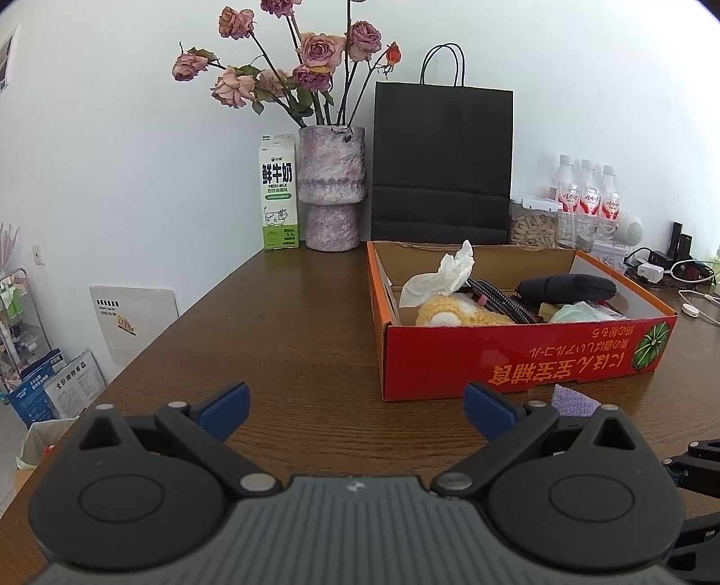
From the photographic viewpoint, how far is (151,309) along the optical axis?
0.902m

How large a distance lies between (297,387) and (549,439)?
0.230 meters

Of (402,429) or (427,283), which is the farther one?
(427,283)

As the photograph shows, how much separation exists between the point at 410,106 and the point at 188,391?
55.2 centimetres

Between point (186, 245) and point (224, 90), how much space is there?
48.6 centimetres

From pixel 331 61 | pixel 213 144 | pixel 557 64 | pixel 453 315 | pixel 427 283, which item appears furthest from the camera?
pixel 213 144

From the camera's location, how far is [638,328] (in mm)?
235

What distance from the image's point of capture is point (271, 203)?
62.6 cm

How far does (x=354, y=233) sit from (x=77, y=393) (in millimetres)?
1257

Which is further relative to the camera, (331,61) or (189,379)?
(331,61)

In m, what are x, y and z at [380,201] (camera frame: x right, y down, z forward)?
(0.040, -0.181, 0.590)

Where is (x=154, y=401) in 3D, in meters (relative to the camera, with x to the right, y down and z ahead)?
(-0.181, 0.089, 0.250)

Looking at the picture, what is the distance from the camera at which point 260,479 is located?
0.193 ft

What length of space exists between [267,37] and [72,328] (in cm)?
130.2

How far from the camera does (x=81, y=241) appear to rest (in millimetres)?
845

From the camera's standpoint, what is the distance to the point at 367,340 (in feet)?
1.149

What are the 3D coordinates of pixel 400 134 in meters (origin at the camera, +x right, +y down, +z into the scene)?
(0.076, -0.294, 0.540)

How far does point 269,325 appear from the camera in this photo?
0.379 metres

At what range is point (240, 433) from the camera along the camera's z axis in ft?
0.745

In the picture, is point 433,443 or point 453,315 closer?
point 433,443

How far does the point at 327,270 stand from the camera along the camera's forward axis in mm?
546

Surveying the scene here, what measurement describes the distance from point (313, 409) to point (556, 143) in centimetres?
71.4

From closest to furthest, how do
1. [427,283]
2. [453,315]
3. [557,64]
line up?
[453,315], [427,283], [557,64]
